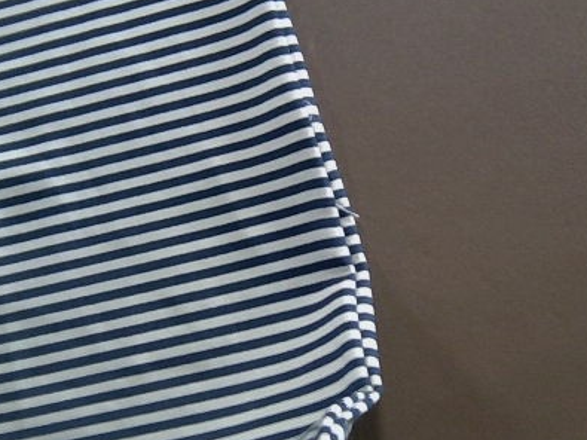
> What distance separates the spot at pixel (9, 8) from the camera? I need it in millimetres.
259 mm.
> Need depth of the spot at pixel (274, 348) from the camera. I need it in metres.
0.22 m.
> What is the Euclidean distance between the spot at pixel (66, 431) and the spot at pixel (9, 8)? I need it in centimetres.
15 cm.
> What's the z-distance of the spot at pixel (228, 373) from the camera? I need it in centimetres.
22 cm.
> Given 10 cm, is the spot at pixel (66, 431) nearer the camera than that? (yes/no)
No.
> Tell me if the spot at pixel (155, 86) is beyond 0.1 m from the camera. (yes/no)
Yes.
